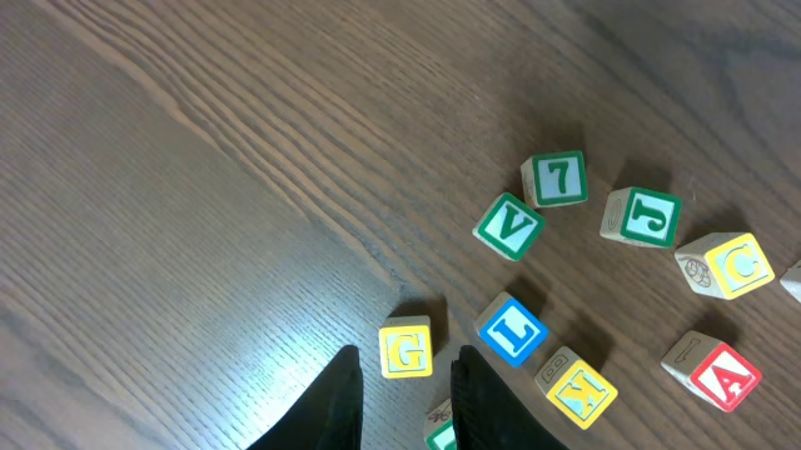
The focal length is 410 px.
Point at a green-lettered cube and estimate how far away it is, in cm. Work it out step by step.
Position in the image: (507, 230)
Opposite edges: (493, 249), (526, 205)
Size in pixels = √((526 - 493)² + (249 - 205)²) = 55 px
Real size ≈ 3.2 cm
Depth = focal length × real size / size in pixels = 410 × 3.2 / 55 = 23.9 cm
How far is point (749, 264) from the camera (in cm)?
22.7
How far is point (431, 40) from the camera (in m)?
0.276
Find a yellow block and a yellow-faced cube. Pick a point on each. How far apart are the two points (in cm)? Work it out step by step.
Yellow block: at (582, 394), depth ≈ 23.2 cm
Yellow-faced cube: at (404, 333), depth ≈ 24.1 cm
Gap in the image plane ≈ 10.7 cm
Depth gap = 24.1 - 23.2 = 0.9 cm
Distance = √(gap in the image plane² + depth gap²) = √(10.7² + 0.9²) = 10.7 cm
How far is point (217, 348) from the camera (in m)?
0.280
